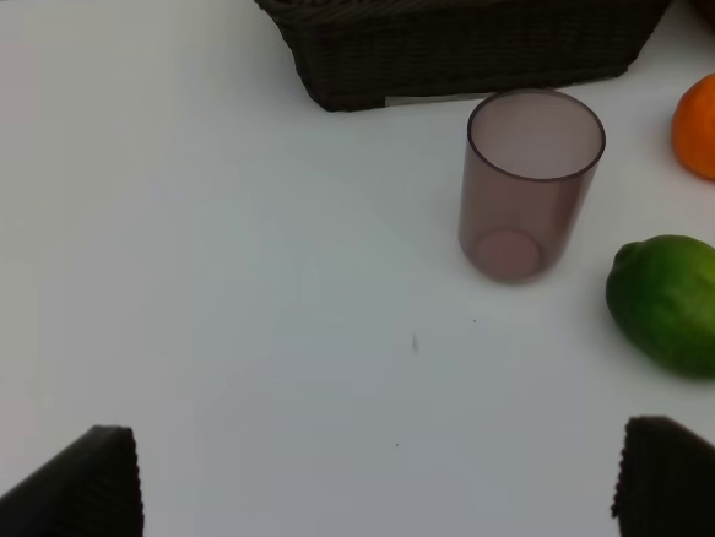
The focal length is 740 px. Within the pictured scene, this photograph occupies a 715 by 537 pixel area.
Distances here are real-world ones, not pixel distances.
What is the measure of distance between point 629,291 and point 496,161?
95 millimetres

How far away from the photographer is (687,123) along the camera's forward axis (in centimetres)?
46.0

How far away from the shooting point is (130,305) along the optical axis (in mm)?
426

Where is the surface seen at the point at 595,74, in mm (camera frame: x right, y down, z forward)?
(164, -134, 516)

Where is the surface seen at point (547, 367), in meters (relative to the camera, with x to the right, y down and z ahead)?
(0.102, 0.053, 0.401)

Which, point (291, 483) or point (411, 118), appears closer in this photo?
point (291, 483)

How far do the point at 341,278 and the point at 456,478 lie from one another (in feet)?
0.434

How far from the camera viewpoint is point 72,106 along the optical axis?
0.517 metres

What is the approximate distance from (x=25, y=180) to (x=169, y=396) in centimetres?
18.8

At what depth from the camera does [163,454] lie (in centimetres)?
37.7

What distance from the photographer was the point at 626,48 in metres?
0.495

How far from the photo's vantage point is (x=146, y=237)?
1.490 ft

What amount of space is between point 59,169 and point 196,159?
0.287 ft

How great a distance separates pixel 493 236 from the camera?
1.292ft

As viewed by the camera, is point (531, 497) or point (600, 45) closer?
point (531, 497)

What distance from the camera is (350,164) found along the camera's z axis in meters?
0.486

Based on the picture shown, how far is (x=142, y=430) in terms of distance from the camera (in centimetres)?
38.4

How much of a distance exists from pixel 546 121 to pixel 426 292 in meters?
0.115

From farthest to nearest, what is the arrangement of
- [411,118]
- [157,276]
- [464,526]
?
1. [411,118]
2. [157,276]
3. [464,526]

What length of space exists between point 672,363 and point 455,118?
8.76 inches

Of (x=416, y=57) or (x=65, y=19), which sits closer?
(x=416, y=57)

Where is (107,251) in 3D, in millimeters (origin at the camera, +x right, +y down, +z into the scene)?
(-150, -10, 448)

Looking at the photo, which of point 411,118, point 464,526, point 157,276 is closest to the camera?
point 464,526
